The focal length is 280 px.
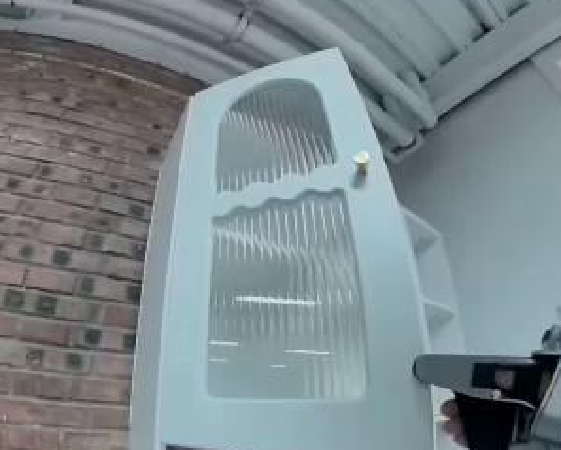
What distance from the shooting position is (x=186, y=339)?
0.331 metres

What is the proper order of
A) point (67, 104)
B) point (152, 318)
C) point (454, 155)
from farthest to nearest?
point (454, 155) > point (67, 104) > point (152, 318)

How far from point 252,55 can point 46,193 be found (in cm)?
93.8

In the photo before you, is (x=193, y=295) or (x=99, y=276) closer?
(x=193, y=295)

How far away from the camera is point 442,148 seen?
1.550 m

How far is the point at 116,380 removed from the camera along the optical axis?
1.569 feet

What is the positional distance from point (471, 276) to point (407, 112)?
0.910 metres

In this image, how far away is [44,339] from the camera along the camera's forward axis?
432 mm

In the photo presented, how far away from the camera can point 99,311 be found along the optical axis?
0.534 m

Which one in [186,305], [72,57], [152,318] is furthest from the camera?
[72,57]

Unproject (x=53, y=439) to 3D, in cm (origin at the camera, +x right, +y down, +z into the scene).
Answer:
(-44.2, 40.2, 34.1)

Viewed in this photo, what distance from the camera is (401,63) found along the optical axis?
156.0cm

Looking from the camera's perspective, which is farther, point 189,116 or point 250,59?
point 250,59

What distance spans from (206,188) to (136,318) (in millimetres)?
362

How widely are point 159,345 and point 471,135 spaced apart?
1.729 meters

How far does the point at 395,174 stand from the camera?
1746mm

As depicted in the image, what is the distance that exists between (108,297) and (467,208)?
1540 millimetres

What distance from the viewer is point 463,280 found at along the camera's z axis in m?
1.240

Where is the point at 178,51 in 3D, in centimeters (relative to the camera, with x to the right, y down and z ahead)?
(-37.9, -72.5, 109.5)

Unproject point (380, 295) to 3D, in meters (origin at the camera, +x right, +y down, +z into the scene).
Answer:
(0.107, 0.071, 0.294)

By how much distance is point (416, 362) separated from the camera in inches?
9.29

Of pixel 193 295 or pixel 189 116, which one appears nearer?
pixel 193 295

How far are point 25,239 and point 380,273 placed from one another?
716mm
